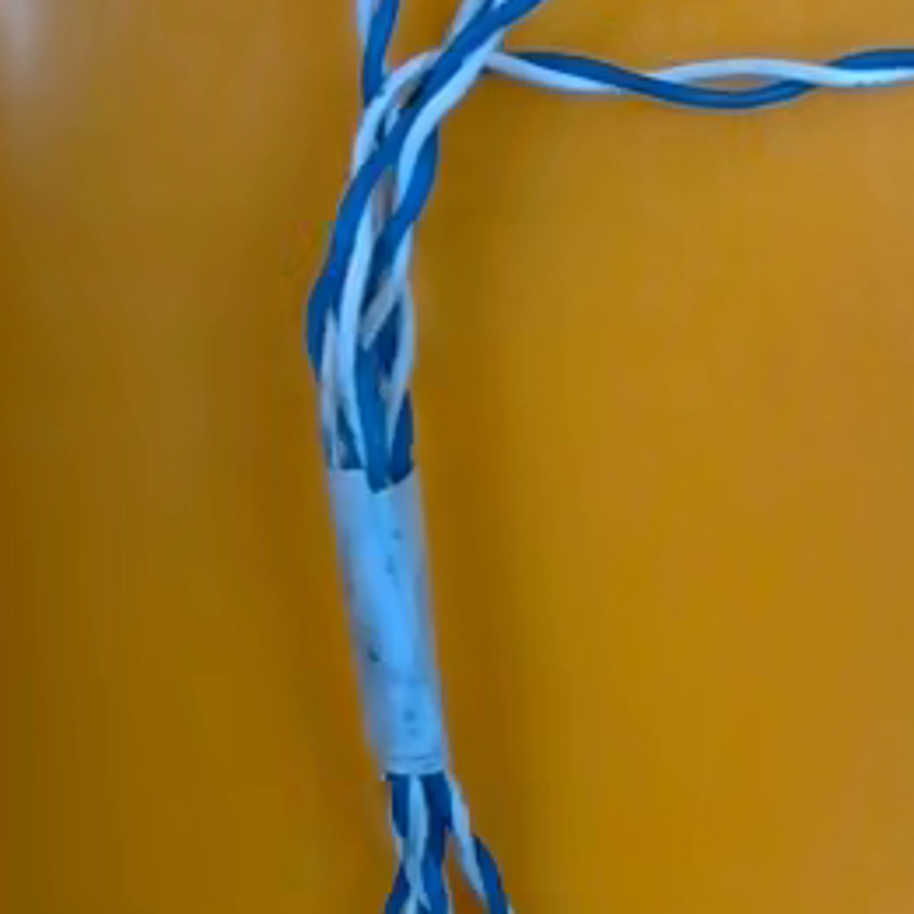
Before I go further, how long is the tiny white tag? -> 0.8 inches
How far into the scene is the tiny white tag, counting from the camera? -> 3.9 inches
